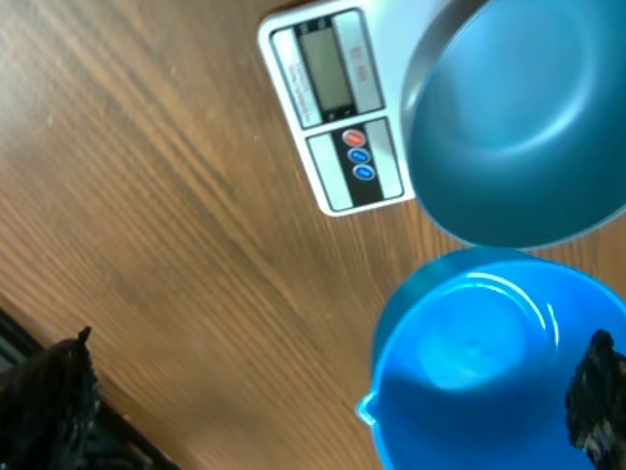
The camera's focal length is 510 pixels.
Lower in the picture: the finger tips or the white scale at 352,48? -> In the picture, the finger tips appear lower than the white scale at 352,48.
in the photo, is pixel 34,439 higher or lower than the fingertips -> Pixel 34,439 is lower in the photo.
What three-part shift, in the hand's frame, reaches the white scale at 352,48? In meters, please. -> The white scale at 352,48 is 0.006 m right, 0.017 m up and 0.234 m forward.
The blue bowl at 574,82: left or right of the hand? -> Pretty sure it's right.
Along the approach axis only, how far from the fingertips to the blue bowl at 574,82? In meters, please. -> About 0.245 m along the axis.
